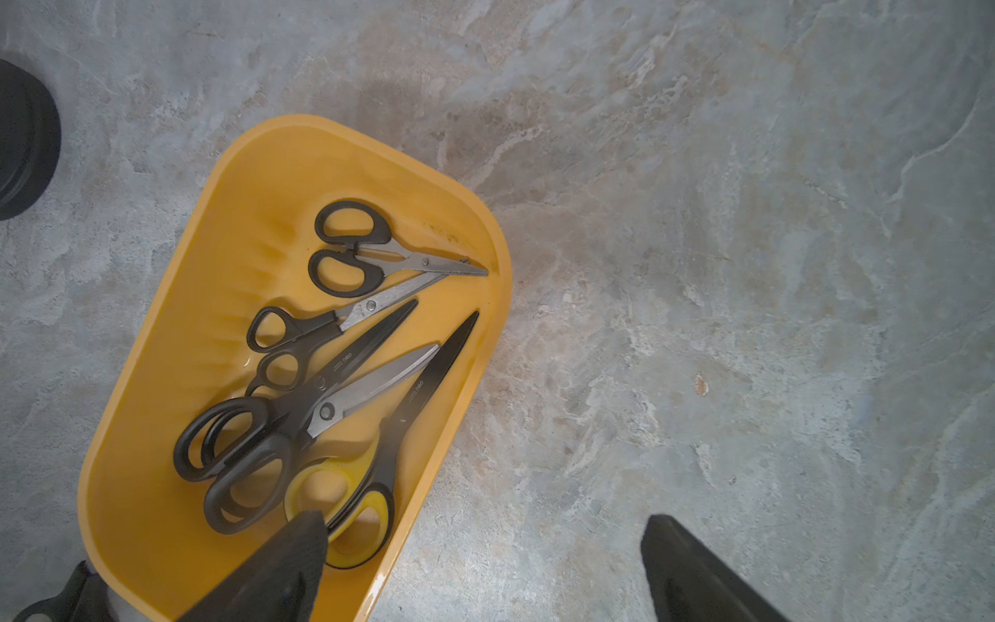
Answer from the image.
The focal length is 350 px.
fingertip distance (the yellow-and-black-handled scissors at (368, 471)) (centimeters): 15.1
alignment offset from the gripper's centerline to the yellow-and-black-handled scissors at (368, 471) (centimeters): left 7.5; down 8.9
